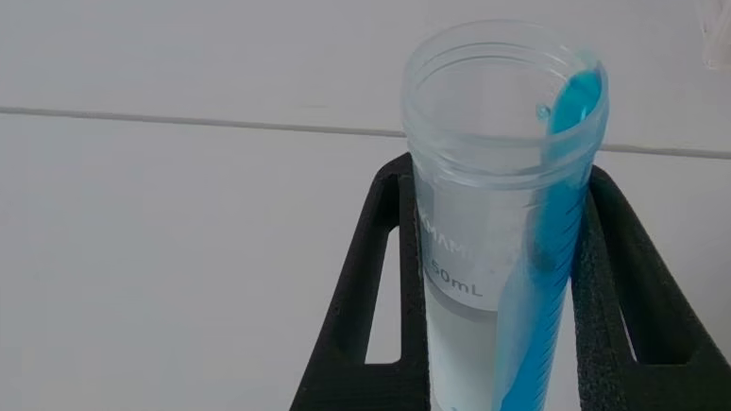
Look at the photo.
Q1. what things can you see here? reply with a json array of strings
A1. ["clear plastic tube", "blue stick-like object", "clear liquid", "black gripper fingers", "whitish surface"]

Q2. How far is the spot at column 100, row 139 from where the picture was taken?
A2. 17 inches.

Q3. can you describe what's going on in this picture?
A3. a black two-fingered gripper is holding an open, clear plastic tube upright over a plain whitish surface. there's some clear liquid in the tube and a bright blue stick-like object leaning inside it. a thin line or seam runs across the surface behind it.

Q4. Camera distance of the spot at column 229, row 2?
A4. 19 inches.

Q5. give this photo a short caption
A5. gripper holding a clear plastic tube

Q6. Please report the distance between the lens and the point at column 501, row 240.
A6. 4 inches.

